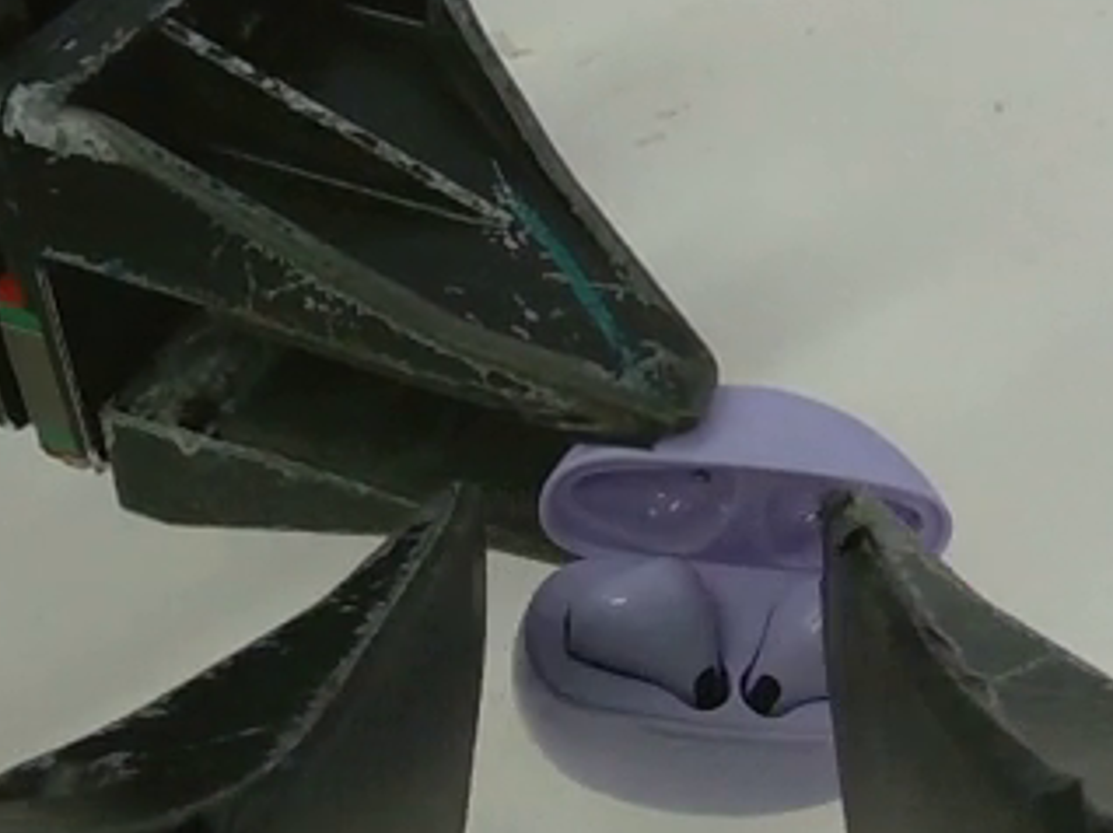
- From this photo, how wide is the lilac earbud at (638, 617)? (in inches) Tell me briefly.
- About 0.7 in across.
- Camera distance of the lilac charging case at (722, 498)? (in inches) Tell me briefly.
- Around 6.1 in.
